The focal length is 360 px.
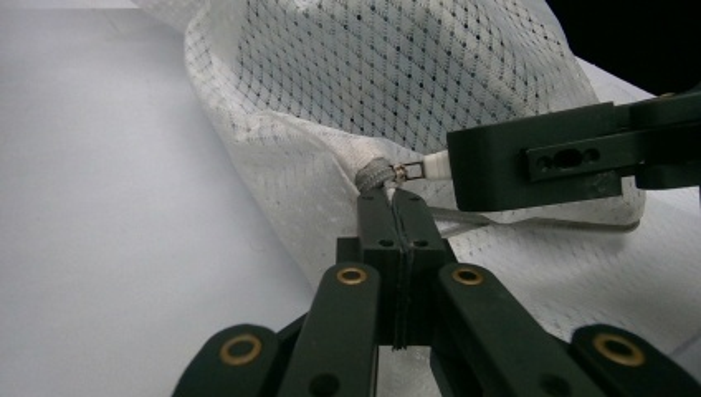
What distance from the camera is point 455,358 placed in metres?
0.07

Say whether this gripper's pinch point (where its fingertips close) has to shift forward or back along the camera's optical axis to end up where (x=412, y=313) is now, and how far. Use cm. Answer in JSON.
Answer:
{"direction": "back", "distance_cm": 3.4}

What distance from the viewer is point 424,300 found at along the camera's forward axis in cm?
7.8

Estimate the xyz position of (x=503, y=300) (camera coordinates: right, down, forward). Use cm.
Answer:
(2.7, 1.8, 6.4)

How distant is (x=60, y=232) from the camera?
0.14 meters

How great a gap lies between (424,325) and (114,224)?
0.13m

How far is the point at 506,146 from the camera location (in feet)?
0.30

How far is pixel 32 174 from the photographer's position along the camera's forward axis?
0.16 m

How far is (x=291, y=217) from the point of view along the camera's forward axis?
5.30 inches

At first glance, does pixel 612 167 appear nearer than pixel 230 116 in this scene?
Yes

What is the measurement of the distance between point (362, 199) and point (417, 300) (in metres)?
0.03

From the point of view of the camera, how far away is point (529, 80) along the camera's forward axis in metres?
0.17

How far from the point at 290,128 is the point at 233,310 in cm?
6.9

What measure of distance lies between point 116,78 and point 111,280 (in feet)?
0.49

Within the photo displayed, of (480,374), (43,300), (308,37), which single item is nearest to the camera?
(480,374)

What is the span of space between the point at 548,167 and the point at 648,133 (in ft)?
0.07

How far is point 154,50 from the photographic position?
25.1cm

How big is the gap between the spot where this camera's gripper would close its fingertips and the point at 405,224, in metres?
0.03

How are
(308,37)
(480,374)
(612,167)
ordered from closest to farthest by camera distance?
1. (480,374)
2. (612,167)
3. (308,37)

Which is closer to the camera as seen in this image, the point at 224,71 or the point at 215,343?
the point at 215,343

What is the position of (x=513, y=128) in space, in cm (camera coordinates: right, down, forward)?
(4.2, -1.8, 9.2)

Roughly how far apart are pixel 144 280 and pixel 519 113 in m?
0.17

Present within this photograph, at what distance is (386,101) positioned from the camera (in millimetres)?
184

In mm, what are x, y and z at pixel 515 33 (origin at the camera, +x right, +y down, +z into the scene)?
(74, -74, 160)

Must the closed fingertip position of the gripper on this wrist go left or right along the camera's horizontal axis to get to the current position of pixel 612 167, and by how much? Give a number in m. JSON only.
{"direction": "right", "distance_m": 0.055}

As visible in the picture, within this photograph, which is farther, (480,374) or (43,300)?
(43,300)

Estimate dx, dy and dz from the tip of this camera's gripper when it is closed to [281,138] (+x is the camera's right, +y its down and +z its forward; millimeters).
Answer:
(-34, -29, 14)
